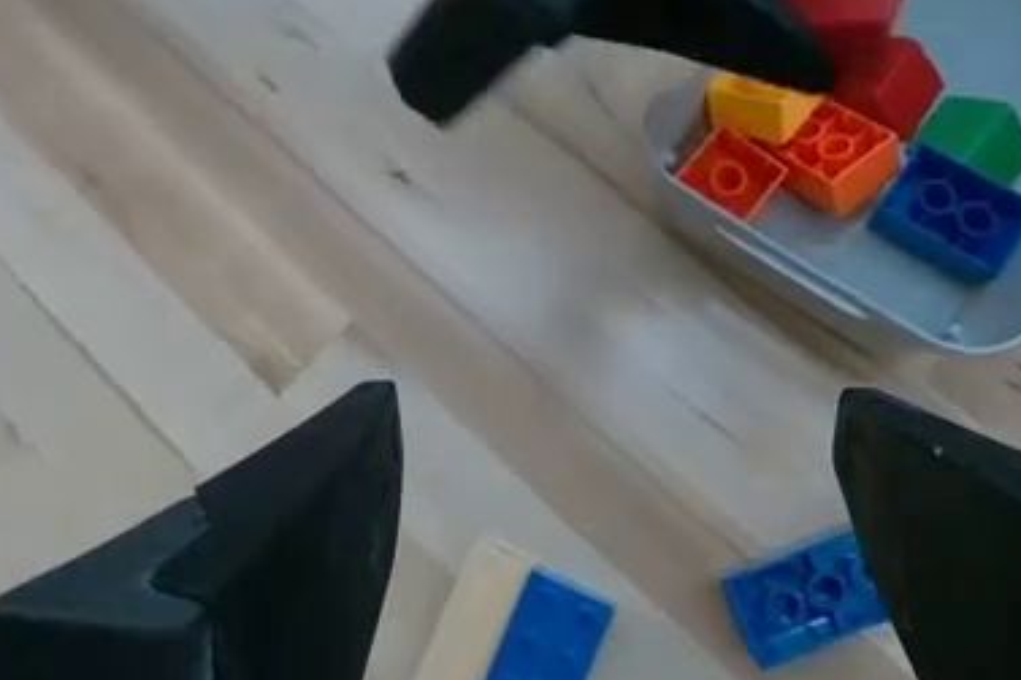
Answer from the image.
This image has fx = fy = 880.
If the camera pans right, will the small blue block at [949, 215] drift toward the middle of the frame? Answer in JSON. -> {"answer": "yes"}
Ignoring the half of the frame that the small blue block at [949, 215] is missing from, which half remains to look at, left or right? Answer in JSON. -> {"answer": "right"}
If something struck the red block at [889, 88] on its right as seen in the photo, would the red block at [889, 88] move toward the middle or the edge of the frame? Answer in JSON. -> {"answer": "the middle"}
